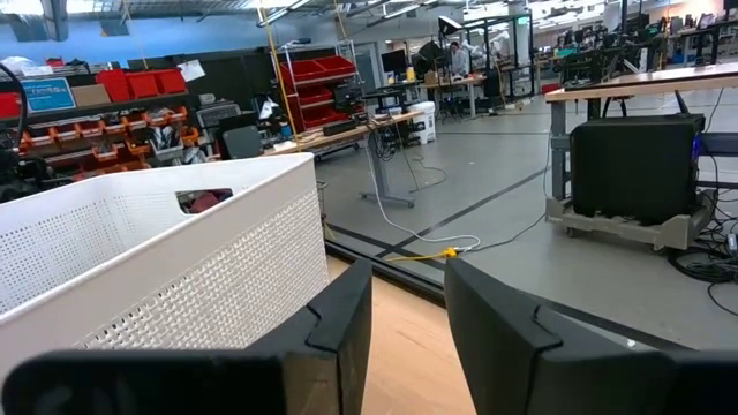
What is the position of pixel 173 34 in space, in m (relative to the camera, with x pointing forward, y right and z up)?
(5.019, -2.664, 2.390)

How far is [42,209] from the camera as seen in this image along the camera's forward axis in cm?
36.6

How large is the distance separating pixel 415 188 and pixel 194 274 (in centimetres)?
380.7

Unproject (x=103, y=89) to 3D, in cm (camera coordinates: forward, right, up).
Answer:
(200.1, -144.4, 65.5)

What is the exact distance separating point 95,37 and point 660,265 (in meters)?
6.068

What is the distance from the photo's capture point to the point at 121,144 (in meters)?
2.123

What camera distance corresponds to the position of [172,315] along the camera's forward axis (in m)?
0.181

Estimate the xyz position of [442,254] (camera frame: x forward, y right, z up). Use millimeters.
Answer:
(2502, 481, -292)

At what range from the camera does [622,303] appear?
1729mm

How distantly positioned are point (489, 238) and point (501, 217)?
35.7 centimetres

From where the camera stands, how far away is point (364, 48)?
5.886 m

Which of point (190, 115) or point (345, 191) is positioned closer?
point (190, 115)

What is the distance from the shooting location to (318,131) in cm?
309.5

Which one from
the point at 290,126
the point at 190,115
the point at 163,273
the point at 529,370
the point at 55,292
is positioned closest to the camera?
the point at 529,370

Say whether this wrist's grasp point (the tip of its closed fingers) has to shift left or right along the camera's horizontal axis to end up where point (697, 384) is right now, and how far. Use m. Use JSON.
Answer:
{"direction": "right", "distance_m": 0.021}

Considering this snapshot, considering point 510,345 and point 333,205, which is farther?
point 333,205

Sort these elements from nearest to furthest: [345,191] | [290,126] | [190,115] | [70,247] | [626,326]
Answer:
[70,247] → [626,326] → [190,115] → [290,126] → [345,191]

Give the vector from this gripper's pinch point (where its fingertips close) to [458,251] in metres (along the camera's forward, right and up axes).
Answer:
(2.373, 0.574, -0.256)

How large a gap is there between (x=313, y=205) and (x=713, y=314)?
201.1 centimetres

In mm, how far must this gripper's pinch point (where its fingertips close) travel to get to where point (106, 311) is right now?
126

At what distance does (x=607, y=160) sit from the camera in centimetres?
212.0

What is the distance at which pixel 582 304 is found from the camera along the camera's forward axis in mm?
1770

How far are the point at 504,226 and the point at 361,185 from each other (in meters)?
2.080

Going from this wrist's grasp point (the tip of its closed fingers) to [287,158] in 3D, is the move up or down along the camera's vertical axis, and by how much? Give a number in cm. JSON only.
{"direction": "up", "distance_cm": 6.6}

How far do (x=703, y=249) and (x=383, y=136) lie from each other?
2.396 metres

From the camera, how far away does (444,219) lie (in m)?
3.059
